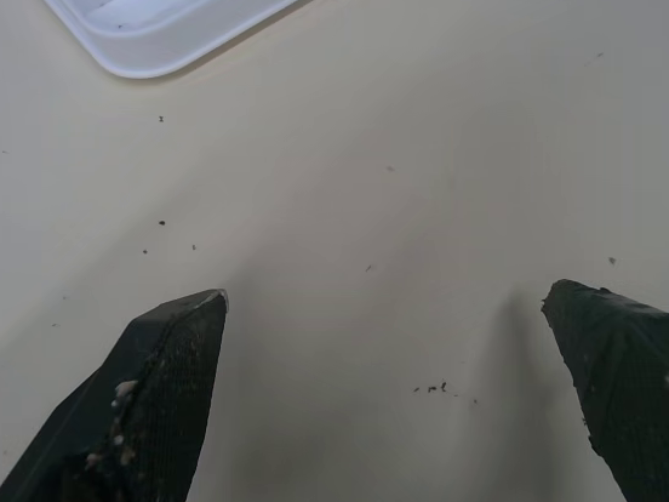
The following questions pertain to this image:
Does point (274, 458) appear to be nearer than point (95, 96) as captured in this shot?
Yes

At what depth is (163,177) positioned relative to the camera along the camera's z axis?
13.1cm

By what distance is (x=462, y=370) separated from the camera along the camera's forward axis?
113mm

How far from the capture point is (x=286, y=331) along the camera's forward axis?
114 millimetres

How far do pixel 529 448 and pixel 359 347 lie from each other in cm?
4.4

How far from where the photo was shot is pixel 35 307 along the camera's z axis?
0.385ft

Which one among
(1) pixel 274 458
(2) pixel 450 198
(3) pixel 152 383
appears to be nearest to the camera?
(3) pixel 152 383

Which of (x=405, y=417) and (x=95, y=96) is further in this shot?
(x=95, y=96)

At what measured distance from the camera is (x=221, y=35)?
150 millimetres

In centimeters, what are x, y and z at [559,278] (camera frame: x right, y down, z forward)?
(5.8, 0.7, 12.1)

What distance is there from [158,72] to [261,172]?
0.047 metres

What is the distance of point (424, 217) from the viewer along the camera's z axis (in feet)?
0.417

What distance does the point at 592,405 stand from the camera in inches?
3.21

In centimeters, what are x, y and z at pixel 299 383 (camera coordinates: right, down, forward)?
(-0.8, 3.0, 10.8)

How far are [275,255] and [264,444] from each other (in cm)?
4.5

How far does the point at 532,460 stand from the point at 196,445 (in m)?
0.072

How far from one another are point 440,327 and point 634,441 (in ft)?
0.169

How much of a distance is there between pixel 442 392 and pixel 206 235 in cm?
7.0

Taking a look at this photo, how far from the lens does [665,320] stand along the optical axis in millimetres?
73

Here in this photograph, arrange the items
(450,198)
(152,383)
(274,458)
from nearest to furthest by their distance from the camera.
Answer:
(152,383)
(274,458)
(450,198)

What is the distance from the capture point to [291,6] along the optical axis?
6.11 inches

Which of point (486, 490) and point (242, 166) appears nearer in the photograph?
point (486, 490)

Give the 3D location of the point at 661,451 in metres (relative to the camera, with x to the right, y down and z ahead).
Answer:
(0.046, 0.028, 0.064)
